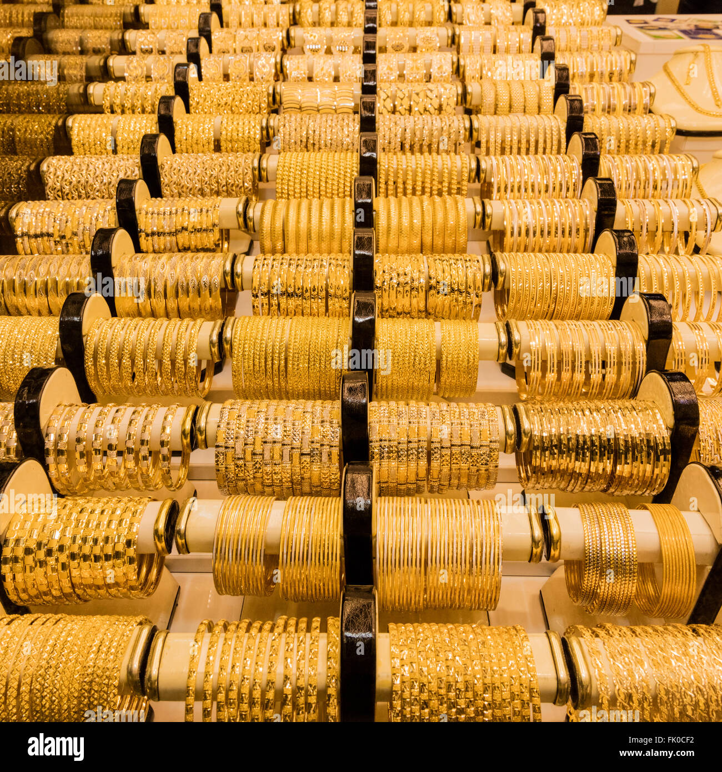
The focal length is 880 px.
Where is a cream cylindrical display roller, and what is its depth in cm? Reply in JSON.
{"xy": [182, 654], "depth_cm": 47.9}
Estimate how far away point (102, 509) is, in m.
0.526
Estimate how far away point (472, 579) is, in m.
0.514
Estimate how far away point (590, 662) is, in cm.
47.6
